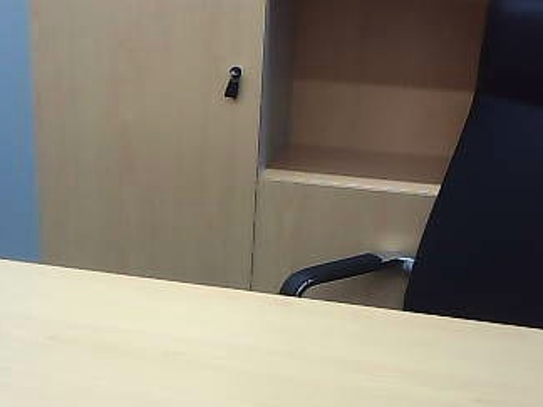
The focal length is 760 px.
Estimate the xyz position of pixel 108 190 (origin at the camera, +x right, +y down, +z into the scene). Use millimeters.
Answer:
(-380, -31, 1777)

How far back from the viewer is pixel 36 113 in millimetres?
1763

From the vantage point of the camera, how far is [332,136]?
2.090 m

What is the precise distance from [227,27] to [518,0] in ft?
1.894

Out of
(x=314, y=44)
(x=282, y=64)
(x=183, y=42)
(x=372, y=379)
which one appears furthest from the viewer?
(x=314, y=44)

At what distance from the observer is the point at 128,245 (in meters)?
1.806

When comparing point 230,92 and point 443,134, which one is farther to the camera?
point 443,134

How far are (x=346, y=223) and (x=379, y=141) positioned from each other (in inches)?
17.75

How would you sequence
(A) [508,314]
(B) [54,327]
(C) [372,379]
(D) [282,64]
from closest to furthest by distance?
(C) [372,379] < (B) [54,327] < (A) [508,314] < (D) [282,64]

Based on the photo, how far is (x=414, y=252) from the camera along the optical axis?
1690 millimetres

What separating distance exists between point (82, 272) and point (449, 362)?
52.8cm

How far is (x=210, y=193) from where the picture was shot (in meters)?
1.732

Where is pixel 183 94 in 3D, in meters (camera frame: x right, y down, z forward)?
(-0.192, -0.236, 1.681)

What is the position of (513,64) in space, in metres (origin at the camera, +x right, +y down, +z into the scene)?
(0.450, -0.257, 1.452)

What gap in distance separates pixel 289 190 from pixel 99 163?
1.457 feet

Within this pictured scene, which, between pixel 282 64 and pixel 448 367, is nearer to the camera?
pixel 448 367

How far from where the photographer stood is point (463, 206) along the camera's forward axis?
1.514 metres

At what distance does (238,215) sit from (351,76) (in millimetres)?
548

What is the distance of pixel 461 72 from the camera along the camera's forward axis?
1995mm

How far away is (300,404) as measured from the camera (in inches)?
30.23

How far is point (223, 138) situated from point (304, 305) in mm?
739

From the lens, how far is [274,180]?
66.92 inches

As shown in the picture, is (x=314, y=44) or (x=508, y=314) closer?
(x=508, y=314)
